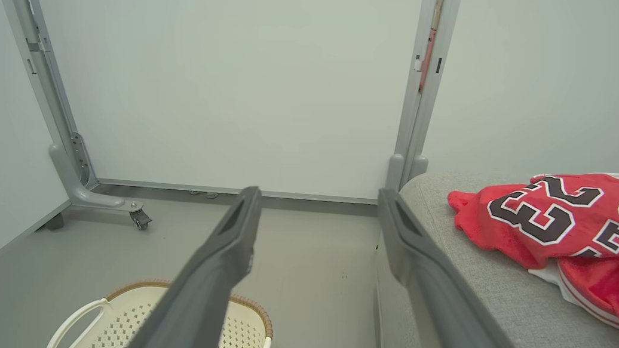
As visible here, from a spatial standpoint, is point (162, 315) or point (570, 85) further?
point (570, 85)

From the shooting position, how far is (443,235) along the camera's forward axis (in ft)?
1.240

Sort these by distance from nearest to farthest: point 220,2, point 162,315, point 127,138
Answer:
point 162,315 → point 220,2 → point 127,138

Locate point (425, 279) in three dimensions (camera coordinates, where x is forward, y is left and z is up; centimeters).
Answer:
(7.2, -2.9, -2.6)

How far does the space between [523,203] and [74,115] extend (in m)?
1.087

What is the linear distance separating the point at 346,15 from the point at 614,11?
0.612 metres

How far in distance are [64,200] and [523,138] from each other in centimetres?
128.3

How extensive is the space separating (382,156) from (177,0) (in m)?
0.658

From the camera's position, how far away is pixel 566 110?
73.6cm

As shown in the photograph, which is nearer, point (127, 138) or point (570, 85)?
point (570, 85)

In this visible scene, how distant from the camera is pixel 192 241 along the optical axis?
32.04 inches

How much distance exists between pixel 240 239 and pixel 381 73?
73.3 cm

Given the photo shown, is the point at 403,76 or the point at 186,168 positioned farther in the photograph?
the point at 186,168

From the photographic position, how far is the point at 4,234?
64.7 cm

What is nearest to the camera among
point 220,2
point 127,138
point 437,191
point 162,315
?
point 162,315

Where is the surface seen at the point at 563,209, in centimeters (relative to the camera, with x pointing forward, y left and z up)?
(27.2, -24.1, -3.4)

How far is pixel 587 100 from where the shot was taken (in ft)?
2.358

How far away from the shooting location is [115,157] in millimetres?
904

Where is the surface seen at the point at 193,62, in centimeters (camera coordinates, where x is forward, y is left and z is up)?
(75.3, 30.3, 29.1)

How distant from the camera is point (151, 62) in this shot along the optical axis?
0.760 metres

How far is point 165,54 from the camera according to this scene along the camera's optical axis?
748mm

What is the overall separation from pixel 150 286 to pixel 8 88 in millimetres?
573

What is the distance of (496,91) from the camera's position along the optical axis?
73.1 cm
